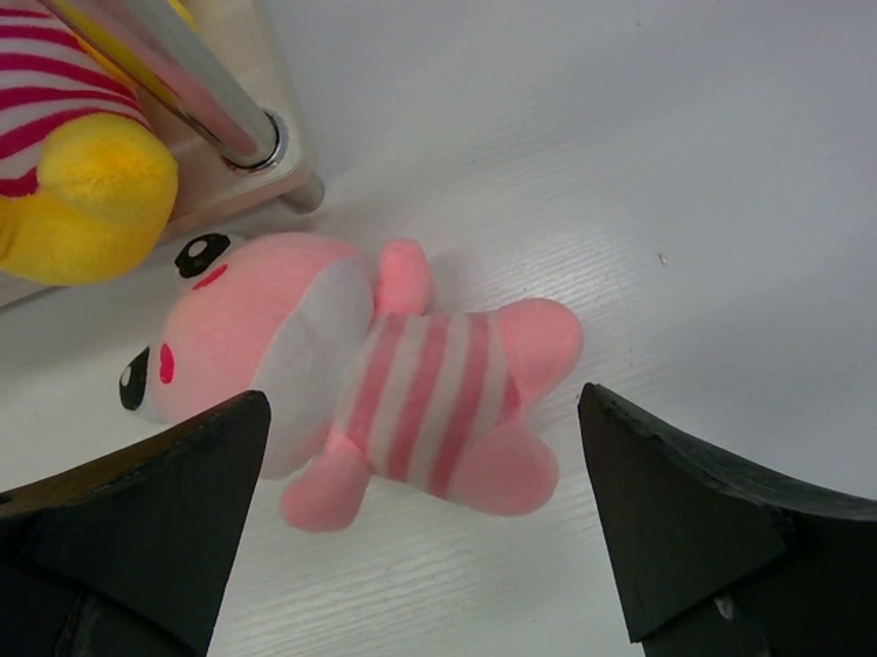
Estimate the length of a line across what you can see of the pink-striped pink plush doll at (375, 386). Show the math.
Physical size ≈ 18.2 cm
Edge pixels: (126, 369), (539, 398)
Apparent size = √((539 − 126)² + (398 − 369)²) = 414 px
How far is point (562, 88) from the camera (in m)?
0.29
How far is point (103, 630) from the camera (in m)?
0.08
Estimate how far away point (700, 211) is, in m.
0.28
